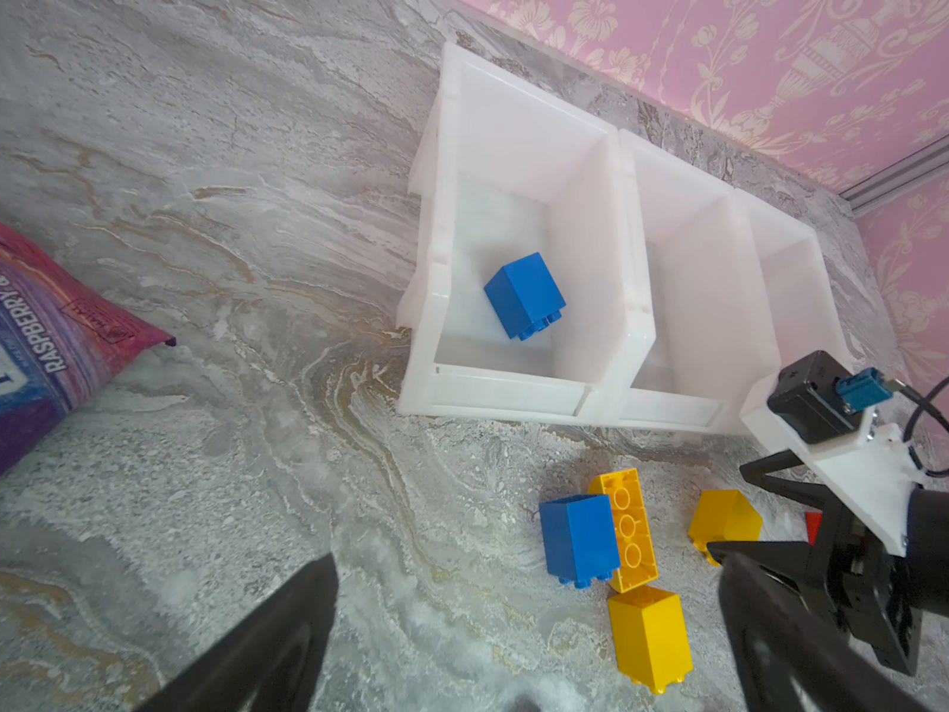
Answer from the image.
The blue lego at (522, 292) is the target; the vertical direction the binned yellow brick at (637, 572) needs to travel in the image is up.
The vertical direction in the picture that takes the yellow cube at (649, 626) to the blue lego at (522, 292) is up.
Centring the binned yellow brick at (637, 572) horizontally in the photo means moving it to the left.
